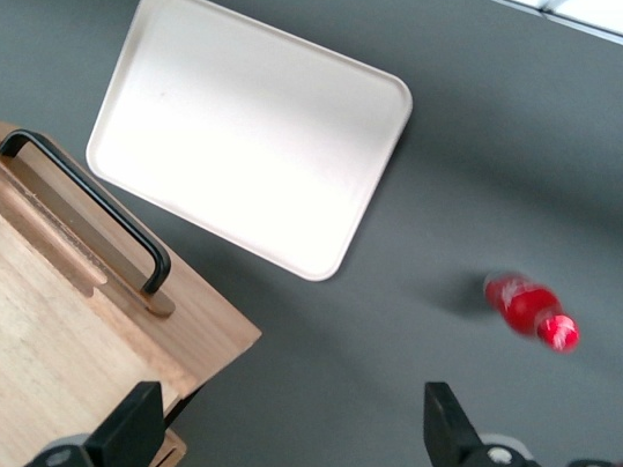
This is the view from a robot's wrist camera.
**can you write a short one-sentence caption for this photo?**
a white tray, a red bottle and a wooden piece with a black handle sit on a grey surface below a robot gripper.

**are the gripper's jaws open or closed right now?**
wide open

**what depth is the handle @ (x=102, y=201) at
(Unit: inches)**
It's roughly 12.6 in from the lens.

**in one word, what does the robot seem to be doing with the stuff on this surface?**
tidying

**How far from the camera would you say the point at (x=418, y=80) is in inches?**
Depth: 21.0 in.

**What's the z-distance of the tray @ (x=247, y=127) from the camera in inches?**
22.6 in, roughly.

